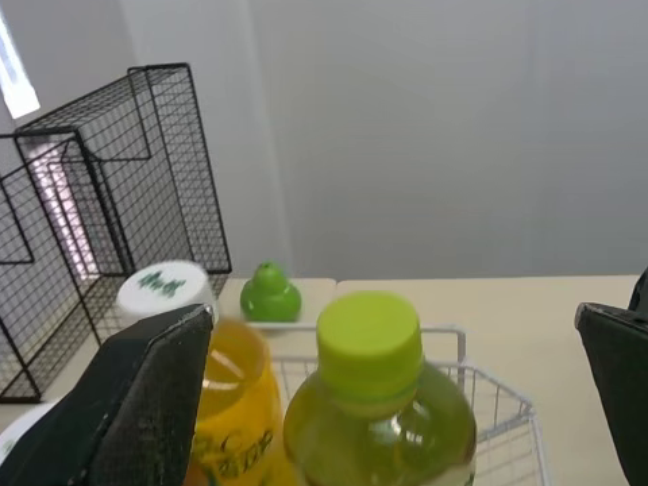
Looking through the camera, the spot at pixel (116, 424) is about 6.3 centimetres away.
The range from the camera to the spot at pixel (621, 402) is 8.3 centimetres.
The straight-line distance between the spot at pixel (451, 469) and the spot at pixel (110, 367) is 11.5 centimetres.
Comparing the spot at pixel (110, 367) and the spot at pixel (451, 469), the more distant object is the spot at pixel (451, 469).
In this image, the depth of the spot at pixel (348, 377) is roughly 14.0 centimetres.
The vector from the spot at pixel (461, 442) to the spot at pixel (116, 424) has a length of 11.8 centimetres.
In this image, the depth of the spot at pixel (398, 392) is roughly 14.4 centimetres.
